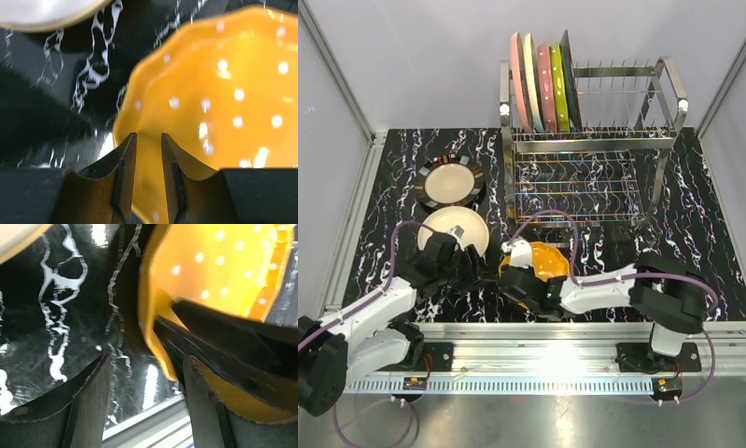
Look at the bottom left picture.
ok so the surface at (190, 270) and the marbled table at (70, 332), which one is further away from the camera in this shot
Probably the surface at (190, 270).
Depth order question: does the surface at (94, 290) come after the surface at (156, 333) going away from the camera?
no
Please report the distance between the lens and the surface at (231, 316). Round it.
About 0.18 m.
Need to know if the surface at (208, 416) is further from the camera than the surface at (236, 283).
no
